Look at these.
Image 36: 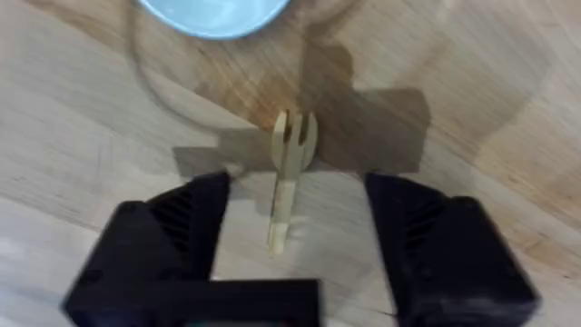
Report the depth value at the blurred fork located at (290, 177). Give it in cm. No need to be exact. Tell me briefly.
Depth: 20cm.

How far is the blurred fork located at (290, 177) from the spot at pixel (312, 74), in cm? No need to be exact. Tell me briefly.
It's about 6cm.

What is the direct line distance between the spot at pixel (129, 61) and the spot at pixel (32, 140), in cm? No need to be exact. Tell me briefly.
It comes to 8cm.

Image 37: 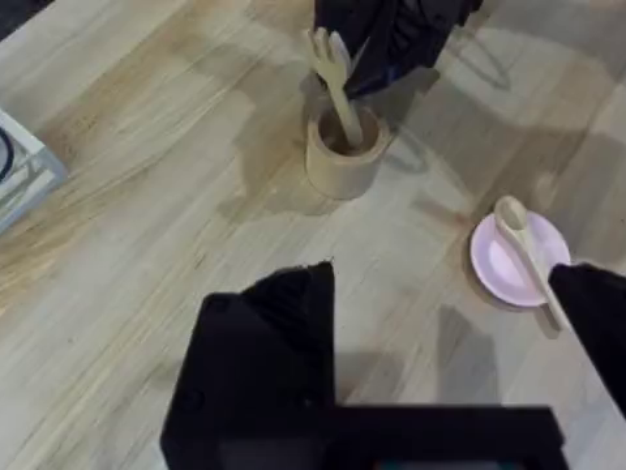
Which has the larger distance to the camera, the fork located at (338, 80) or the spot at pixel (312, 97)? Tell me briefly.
It's the spot at pixel (312, 97).

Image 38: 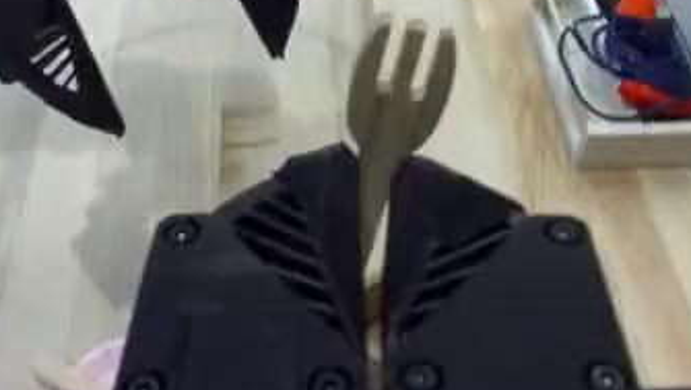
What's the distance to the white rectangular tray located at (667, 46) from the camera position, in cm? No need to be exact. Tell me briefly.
It's 59cm away.

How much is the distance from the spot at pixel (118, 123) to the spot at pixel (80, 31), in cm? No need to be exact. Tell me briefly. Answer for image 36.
Roughly 5cm.

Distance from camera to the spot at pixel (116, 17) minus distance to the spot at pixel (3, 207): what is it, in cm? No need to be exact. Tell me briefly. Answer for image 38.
Just about 11cm.

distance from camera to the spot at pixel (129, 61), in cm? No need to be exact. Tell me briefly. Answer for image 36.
17cm or so.

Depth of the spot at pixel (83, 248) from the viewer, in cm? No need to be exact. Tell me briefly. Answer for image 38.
Roughly 53cm from the viewpoint.

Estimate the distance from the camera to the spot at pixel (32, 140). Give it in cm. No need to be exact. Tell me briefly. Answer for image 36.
I'd say 19cm.

